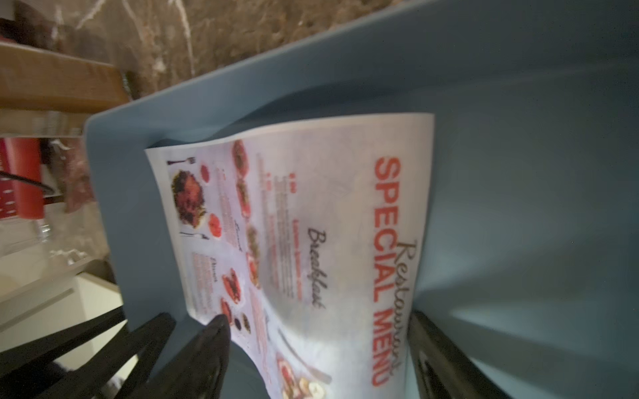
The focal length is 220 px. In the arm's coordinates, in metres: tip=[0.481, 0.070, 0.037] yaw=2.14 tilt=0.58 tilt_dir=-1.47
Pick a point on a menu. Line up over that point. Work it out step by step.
Menu: at (296, 204)
Spot straight below the gripper: (319, 325)
Gap right in the picture: about -0.009 m
Gap up in the picture: about 0.049 m
Picture right, in the arm's axes = (cos(yaw), sin(yaw)) = (cos(2.14), sin(2.14)) = (-0.539, 0.842)
Picture up, in the arm's axes = (-sin(yaw), cos(yaw)) = (-0.842, -0.539)
Move = gap right * picture right + gap up * picture up = -0.009 * (-0.539, 0.842) + 0.049 * (-0.842, -0.539) = (-0.036, -0.034) m
New position = tip + move = (0.481, 0.070) + (-0.036, -0.034) = (0.445, 0.036) m
Length of the move = sqrt((-0.036)^2 + (-0.034)^2) = 0.050 m
Lined up before the move (within 0.02 m)? 0.050 >= 0.02, so no
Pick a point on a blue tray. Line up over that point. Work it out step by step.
Blue tray: at (522, 72)
Spot straight below the gripper: (319, 325)
Gap right in the picture: about 0.055 m
Gap up in the picture: about 0.088 m
Picture right, in the arm's axes = (cos(yaw), sin(yaw)) = (cos(2.14), sin(2.14)) = (-0.539, 0.842)
Picture up, in the arm's axes = (-sin(yaw), cos(yaw)) = (-0.842, -0.539)
Move = gap right * picture right + gap up * picture up = 0.055 * (-0.539, 0.842) + 0.088 * (-0.842, -0.539) = (-0.104, -0.001) m
New position = tip + move = (0.481, 0.070) + (-0.104, -0.001) = (0.377, 0.069) m
Length of the move = sqrt((-0.104)^2 + (-0.001)^2) = 0.104 m
Lined up before the move (within 0.02 m)? 0.104 >= 0.02, so no
